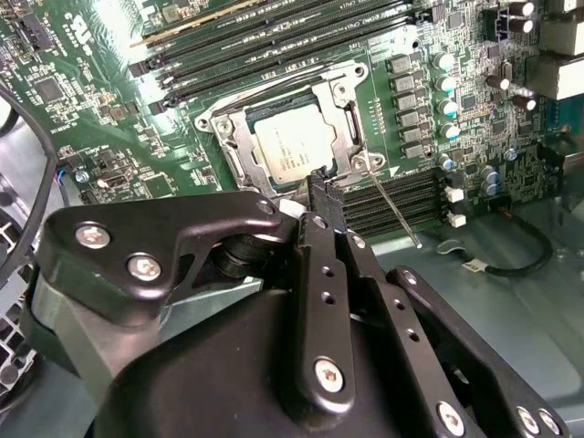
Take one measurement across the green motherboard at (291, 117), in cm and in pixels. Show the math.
Physical size: about 30.2 cm
Endpoints: (36, 117), (545, 117)
Size in pixels = 545 - 36 = 509 px
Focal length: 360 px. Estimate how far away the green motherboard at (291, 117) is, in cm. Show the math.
Distance = focal length * physical size / size in pixels = 360 * 30.2 / 509 = 21.4 cm
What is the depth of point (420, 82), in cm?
20.3
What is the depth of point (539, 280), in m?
0.197
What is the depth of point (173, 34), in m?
0.185
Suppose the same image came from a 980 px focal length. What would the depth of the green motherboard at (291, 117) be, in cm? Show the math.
Distance = focal length * physical size / size in pixels = 980 * 30.2 / 509 = 58.1 cm
